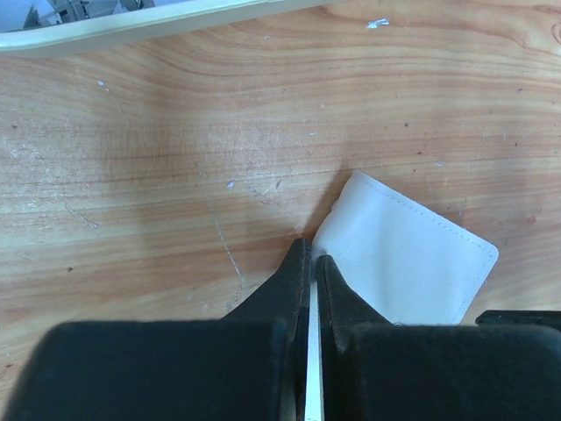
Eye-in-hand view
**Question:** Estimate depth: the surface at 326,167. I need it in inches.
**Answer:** Approximately 6 inches.

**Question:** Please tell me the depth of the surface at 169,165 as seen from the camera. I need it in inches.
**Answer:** That's 5 inches.

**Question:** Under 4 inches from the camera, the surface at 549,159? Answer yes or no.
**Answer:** no

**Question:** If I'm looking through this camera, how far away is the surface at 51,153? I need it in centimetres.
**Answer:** About 12 centimetres.

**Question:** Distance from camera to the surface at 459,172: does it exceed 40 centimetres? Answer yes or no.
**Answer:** no

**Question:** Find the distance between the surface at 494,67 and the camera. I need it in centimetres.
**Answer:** Estimated at 16 centimetres.

